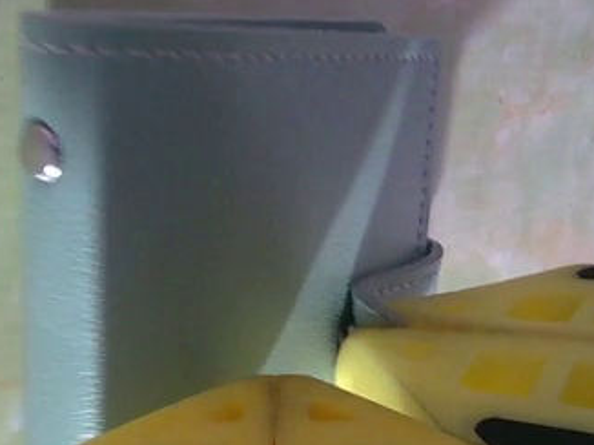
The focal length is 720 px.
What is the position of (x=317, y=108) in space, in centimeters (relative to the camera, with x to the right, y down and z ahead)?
(0.3, -1.6, 10.3)

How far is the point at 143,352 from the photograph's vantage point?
0.09 m

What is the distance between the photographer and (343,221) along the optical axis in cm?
11.4

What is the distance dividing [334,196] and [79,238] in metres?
0.04

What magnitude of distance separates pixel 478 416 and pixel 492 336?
1.9 cm

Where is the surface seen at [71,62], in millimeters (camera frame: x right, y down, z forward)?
(-25, -18, 77)

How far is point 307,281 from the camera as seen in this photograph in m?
0.11

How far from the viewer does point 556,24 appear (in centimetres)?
18.5

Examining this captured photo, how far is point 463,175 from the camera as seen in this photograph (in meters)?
0.17

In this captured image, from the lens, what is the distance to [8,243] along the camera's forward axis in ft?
0.31

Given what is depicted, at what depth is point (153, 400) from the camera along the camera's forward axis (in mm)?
95

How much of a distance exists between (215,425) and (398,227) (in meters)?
0.06

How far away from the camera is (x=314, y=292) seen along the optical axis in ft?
0.37

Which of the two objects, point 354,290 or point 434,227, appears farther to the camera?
point 434,227

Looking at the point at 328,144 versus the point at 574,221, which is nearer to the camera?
the point at 328,144

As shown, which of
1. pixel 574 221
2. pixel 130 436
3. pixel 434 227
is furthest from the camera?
pixel 574 221

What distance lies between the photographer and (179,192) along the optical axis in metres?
0.09

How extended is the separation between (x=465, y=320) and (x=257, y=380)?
37 millimetres

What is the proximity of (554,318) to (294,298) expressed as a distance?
0.129 feet

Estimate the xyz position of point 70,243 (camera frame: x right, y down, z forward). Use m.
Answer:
(-0.027, 0.002, 0.084)

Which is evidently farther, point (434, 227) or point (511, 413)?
point (434, 227)

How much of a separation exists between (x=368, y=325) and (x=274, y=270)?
0.073 ft

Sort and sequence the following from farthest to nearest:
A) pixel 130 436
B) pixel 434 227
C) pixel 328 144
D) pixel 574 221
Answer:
pixel 574 221 → pixel 434 227 → pixel 328 144 → pixel 130 436
